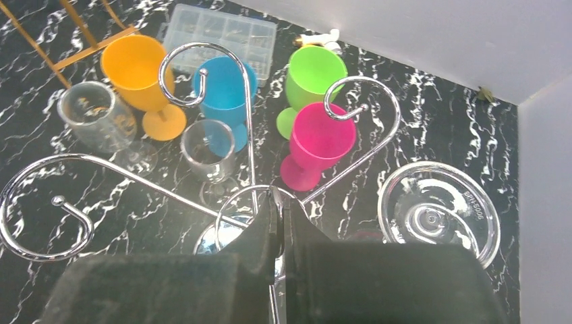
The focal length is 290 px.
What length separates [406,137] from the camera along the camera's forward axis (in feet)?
1.957

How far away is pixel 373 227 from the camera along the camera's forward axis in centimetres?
52.0

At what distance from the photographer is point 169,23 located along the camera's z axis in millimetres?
604

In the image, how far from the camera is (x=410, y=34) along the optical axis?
606mm

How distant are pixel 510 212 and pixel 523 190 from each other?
0.060 meters

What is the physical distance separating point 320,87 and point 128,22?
1.419ft

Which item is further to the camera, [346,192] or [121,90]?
[346,192]

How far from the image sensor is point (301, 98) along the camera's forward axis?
0.421m

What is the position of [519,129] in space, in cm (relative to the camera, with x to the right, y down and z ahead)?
(52.3, -8.0, 65.0)

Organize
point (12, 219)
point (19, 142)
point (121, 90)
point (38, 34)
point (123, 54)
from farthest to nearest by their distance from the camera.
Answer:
point (38, 34), point (19, 142), point (12, 219), point (123, 54), point (121, 90)

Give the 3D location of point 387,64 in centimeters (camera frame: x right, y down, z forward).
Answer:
(22.8, -22.7, 65.7)

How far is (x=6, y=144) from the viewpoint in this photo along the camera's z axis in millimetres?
472

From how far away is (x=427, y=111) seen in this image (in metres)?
0.629

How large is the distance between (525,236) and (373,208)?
30.0 cm

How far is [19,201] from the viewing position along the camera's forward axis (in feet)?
1.465

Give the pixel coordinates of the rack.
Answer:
[250,135]

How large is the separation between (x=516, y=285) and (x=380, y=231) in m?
0.269

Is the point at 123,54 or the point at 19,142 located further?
the point at 19,142
